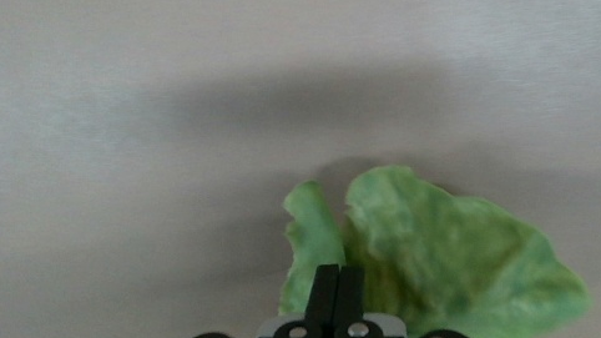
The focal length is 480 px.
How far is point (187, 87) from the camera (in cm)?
23.2
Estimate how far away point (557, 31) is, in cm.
21.3
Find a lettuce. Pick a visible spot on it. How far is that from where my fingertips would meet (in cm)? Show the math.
Where the fingertips would meet: at (340, 289), depth ≈ 16.4 cm
Lettuce: at (448, 261), depth ≈ 16.7 cm
Ahead = object depth - fingertip depth = 16.7 - 16.4 = 0.3 cm
Right of the fingertips ≈ 3.7 cm
Down from the fingertips ≈ -0.9 cm
Distance = √(ahead² + right² + down²) = √(0.3² + 3.7² + (-0.9)²) = 3.8 cm
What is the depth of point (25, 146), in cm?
24.4
